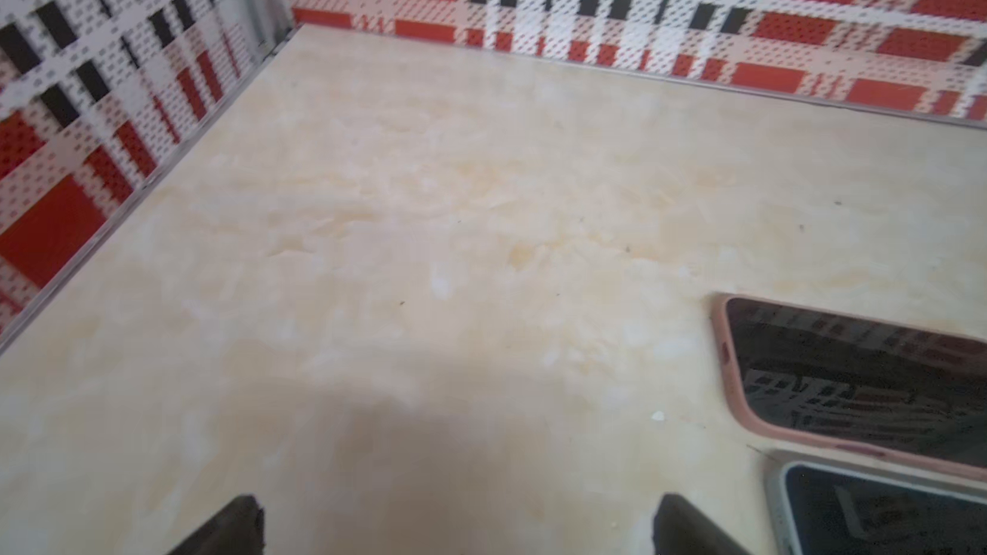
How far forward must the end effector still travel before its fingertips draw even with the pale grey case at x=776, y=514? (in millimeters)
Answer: 51 mm or so.
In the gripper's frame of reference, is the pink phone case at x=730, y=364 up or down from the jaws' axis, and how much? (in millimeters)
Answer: Move the gripper 36 mm down.
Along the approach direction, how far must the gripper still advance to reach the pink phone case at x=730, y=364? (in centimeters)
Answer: Looks like 10.6 cm.
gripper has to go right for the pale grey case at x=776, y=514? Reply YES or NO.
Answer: YES.
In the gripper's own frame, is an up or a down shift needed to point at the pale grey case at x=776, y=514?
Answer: It's down in the gripper's frame.
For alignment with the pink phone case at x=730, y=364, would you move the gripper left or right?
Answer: The pink phone case at x=730, y=364? right.
